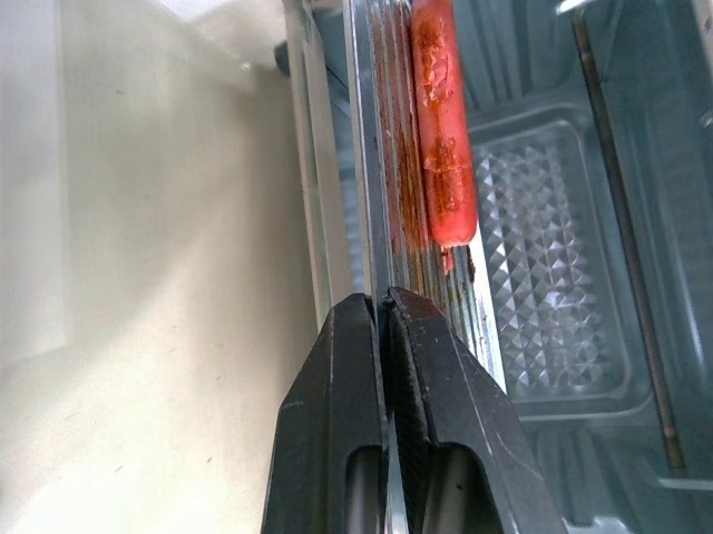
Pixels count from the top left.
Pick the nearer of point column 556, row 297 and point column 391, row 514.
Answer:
point column 391, row 514
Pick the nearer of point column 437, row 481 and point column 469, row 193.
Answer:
point column 437, row 481
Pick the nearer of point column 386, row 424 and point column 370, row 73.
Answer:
point column 386, row 424
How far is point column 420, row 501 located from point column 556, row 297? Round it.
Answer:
about 0.27 m
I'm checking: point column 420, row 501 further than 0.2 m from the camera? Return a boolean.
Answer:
false
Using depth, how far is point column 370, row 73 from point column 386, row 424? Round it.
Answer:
about 0.08 m
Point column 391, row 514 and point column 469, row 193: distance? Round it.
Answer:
about 0.10 m
